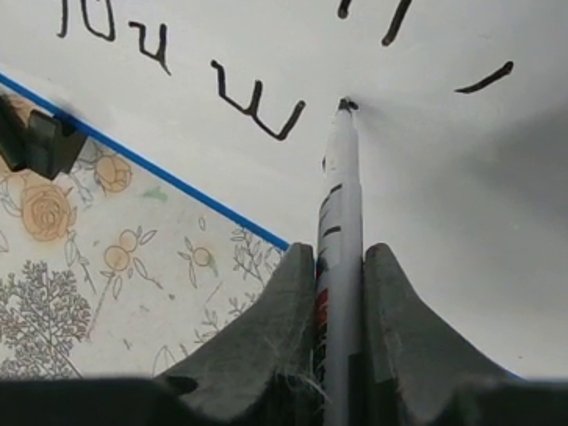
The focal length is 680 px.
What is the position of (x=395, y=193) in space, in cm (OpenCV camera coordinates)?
(3.5, -0.6, 20.8)

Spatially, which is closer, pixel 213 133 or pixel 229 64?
pixel 229 64

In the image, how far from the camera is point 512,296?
0.696 ft

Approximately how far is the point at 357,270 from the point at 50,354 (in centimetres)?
24.1

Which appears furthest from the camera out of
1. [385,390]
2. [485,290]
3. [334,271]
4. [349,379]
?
[485,290]

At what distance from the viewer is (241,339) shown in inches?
3.67

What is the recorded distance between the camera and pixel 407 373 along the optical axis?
79 mm

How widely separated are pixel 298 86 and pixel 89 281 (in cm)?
17.0

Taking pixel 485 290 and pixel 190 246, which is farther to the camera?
pixel 190 246

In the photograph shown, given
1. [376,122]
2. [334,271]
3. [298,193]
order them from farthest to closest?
[298,193], [376,122], [334,271]

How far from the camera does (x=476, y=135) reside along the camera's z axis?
17.3 cm

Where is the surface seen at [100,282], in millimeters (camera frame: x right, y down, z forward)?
(-83, 32, 322)

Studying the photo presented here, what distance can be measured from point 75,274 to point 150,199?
0.170 ft

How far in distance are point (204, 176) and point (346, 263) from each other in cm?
14.2

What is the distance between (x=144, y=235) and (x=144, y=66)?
0.331 feet

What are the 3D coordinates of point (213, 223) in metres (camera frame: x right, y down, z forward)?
(-0.030, 0.004, 0.304)

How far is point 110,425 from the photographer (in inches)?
1.34

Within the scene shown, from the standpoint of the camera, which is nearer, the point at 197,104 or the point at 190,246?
the point at 197,104

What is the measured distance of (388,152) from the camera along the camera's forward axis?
0.196m

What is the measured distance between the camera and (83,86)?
0.269 metres

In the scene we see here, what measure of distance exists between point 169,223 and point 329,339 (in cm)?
20.7

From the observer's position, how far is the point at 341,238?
0.140m

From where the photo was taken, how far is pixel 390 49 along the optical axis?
0.169 meters
